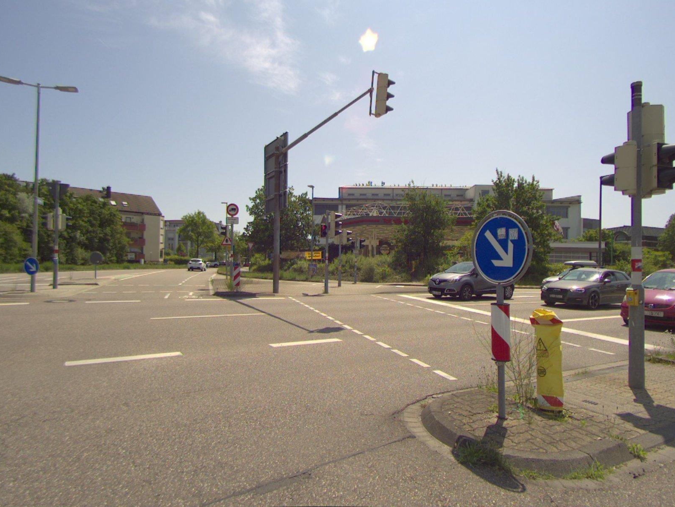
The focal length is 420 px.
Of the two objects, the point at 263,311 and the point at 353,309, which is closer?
the point at 263,311

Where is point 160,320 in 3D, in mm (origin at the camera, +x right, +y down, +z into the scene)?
(-3764, 1378, 8703)

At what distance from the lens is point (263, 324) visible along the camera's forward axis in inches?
347

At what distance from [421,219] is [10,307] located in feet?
103

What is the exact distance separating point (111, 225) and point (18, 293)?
55.4m

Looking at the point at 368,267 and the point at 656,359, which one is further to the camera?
the point at 368,267

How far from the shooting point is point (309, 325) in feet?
29.0

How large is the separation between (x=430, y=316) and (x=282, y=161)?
32.0 ft

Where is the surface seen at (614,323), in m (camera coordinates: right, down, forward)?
(7.01, 1.71, 10.74)

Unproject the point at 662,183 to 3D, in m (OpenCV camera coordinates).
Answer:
(3.96, -0.81, 5.19)

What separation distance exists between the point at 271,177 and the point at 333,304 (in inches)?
321

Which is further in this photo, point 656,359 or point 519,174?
point 519,174

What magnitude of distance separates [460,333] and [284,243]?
3323cm

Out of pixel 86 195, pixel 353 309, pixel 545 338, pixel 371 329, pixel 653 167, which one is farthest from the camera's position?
pixel 86 195

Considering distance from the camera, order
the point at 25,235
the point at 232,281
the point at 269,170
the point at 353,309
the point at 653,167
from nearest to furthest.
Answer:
1. the point at 653,167
2. the point at 353,309
3. the point at 232,281
4. the point at 269,170
5. the point at 25,235

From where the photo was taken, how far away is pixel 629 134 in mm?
5447

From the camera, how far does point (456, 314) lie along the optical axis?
1131cm

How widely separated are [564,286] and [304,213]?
97.7 feet

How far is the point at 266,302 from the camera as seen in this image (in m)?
12.8

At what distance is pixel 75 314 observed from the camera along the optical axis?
30.2 feet

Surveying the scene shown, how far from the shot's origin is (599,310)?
13526mm

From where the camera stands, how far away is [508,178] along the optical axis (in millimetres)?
36988

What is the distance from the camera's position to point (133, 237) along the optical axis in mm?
77956
